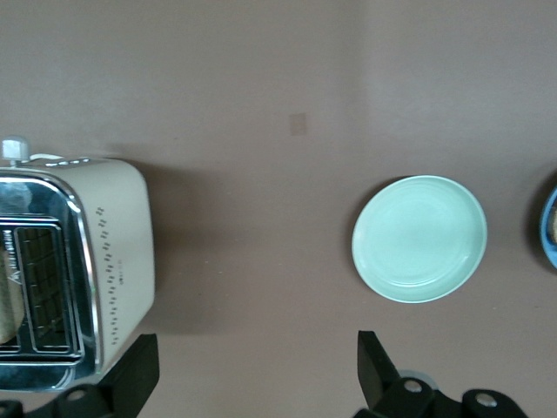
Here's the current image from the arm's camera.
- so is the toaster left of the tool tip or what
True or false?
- true
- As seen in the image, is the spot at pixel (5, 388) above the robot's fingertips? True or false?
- False.
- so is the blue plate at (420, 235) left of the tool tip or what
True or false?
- false
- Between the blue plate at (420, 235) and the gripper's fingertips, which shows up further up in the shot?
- The blue plate at (420, 235) is further up in the shot.
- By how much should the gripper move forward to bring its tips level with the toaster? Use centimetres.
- Estimated 17.3 centimeters.
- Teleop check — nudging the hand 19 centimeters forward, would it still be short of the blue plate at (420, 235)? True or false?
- true
